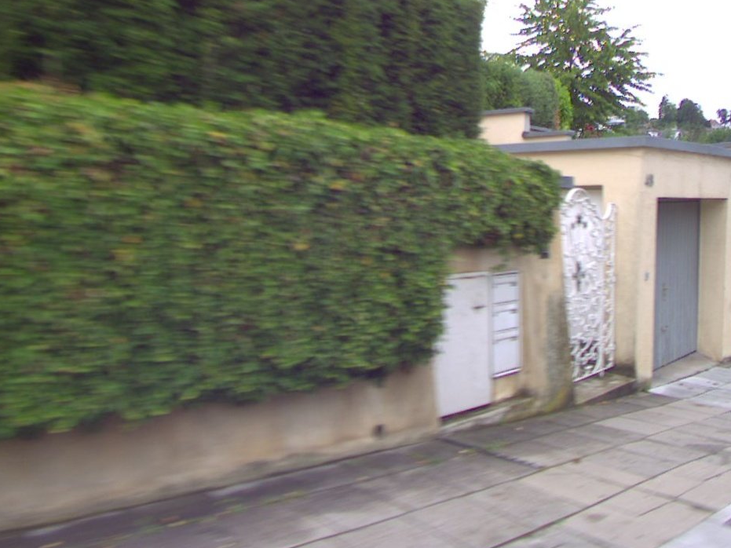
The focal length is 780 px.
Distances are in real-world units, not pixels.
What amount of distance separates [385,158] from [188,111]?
141 centimetres

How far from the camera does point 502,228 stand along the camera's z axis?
600 cm

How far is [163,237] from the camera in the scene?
12.8 feet

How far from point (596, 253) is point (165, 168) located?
5314 millimetres

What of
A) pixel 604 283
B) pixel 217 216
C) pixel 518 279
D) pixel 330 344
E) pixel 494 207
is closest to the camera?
pixel 217 216

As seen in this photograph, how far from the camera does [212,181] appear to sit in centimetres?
409

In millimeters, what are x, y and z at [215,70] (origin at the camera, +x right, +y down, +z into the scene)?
(-995, -1297, 5092)

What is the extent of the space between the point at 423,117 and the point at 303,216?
8.17 feet

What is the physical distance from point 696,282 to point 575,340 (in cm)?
281

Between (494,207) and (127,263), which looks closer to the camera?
(127,263)

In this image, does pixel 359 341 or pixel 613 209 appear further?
pixel 613 209

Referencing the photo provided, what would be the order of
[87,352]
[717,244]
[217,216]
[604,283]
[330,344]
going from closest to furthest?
1. [87,352]
2. [217,216]
3. [330,344]
4. [604,283]
5. [717,244]

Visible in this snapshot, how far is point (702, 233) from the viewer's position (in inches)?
417

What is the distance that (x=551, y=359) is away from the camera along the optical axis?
6874 mm

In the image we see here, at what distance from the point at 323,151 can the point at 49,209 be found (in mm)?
1665

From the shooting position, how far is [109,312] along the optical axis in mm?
3757

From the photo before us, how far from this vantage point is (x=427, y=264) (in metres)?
5.22

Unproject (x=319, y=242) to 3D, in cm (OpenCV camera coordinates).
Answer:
(-28, -18, 466)

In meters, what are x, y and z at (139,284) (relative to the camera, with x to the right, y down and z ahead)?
(-1.12, 0.05, 3.80)

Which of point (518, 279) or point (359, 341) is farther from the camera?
point (518, 279)

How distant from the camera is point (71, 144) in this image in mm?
3567

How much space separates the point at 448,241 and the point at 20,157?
2.95 metres

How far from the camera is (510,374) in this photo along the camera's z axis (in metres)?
6.57
